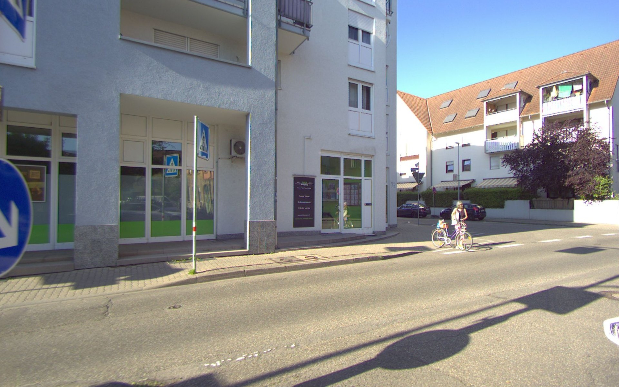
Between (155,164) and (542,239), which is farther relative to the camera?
(542,239)

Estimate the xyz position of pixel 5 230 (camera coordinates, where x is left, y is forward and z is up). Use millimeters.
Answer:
(7350, 7611, -805)

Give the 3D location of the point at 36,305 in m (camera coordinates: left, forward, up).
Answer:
(1.69, 1.96, -0.65)

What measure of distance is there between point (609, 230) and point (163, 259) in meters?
21.6

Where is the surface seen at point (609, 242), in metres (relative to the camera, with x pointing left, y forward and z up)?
(-11.96, 12.77, -1.80)

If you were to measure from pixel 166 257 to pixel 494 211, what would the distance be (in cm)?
2899

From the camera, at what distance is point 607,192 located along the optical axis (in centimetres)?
2580

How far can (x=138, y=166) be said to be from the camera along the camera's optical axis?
9.34 metres

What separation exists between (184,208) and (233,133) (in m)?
2.75

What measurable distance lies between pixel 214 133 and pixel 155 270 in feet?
14.0

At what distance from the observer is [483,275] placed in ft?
25.3

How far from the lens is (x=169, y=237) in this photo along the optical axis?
9.71 metres

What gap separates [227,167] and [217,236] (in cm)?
217

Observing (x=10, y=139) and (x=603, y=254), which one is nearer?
(x=10, y=139)

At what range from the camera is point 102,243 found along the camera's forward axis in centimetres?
724

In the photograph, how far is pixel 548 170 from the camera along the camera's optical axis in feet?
77.5

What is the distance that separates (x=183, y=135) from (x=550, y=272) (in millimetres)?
10790

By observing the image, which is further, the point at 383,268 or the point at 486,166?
the point at 486,166

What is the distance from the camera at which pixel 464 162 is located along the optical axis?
1415 inches

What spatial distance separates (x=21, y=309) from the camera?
1.80 m

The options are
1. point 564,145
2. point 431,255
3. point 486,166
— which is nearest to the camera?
point 431,255

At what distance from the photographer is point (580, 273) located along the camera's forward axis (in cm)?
763

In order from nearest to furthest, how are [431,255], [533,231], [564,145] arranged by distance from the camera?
[431,255]
[533,231]
[564,145]
